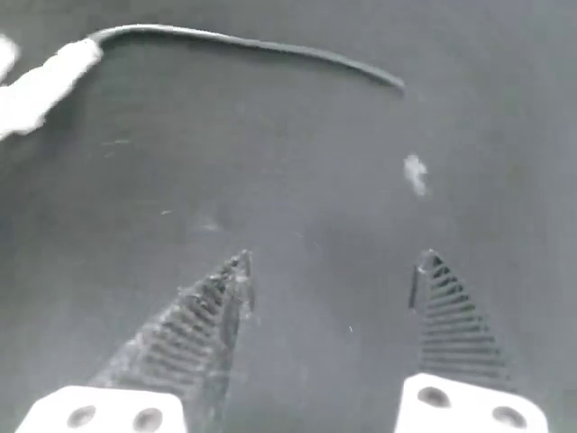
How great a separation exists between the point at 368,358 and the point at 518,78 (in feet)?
0.48

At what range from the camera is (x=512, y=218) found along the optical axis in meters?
0.20

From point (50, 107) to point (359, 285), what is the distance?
0.488 feet

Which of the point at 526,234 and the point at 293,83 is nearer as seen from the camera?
the point at 293,83

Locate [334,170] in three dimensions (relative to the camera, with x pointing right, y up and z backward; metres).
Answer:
(0.022, 0.017, -0.180)

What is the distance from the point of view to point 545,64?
0.19m

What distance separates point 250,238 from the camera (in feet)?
0.59

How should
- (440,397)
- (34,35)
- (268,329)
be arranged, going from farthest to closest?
(268,329) > (34,35) > (440,397)

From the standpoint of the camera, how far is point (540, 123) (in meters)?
0.19

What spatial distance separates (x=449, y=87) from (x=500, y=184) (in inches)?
2.05

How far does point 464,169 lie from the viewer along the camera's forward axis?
0.19m

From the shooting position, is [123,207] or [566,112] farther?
[566,112]

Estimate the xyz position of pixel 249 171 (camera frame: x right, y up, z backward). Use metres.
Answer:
(-0.015, 0.017, -0.174)

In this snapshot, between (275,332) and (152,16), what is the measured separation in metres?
0.14

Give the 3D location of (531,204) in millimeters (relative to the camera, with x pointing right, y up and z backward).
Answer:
(119, 3, -198)

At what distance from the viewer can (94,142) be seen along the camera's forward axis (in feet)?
0.54

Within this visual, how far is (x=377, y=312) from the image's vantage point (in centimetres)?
19.2

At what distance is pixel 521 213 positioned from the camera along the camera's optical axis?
19.8 centimetres

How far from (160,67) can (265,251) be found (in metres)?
0.09

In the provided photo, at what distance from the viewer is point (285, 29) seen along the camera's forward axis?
0.17 metres

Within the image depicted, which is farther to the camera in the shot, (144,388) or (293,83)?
(293,83)

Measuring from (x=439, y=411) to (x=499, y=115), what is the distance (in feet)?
0.52

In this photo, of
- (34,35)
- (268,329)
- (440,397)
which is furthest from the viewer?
(268,329)
